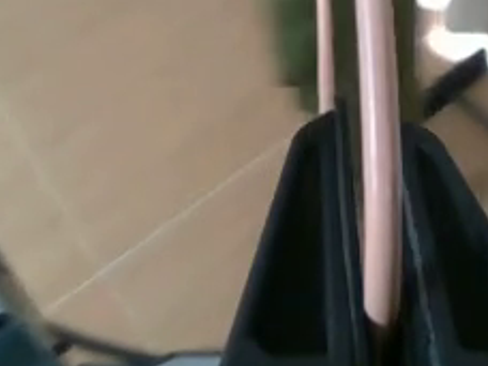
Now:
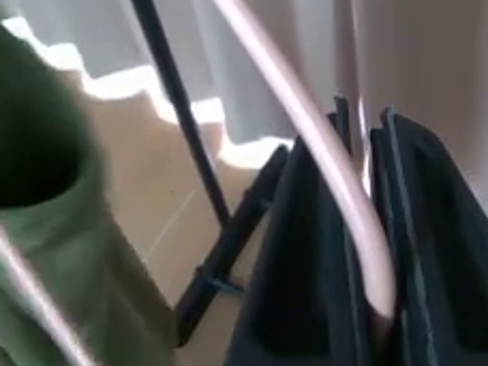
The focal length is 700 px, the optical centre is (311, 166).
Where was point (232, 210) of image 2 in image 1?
[423, 90]
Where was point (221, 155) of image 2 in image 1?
[427, 39]
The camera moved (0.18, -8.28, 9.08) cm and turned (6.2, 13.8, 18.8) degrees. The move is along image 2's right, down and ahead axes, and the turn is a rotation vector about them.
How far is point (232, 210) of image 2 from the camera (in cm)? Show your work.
Match in image 1: (423, 90)
Lens distortion: small
Without the rotation = (423, 90) rotated by (-6.2, -13.8, -18.8) degrees = (238, 161)
Disparity in y = 161 - 210 = -49 px
Pixels from centre = 161 - 166 = -5 px
Depth = (focal length · move down - pixels from centre · move ahead) / disparity = (700 · (-8.28) - (-5) · 9.08) / (-49) = (-5796 - (-45.4)) / (-49) = -5750.6 / (-49) = 117.4 cm
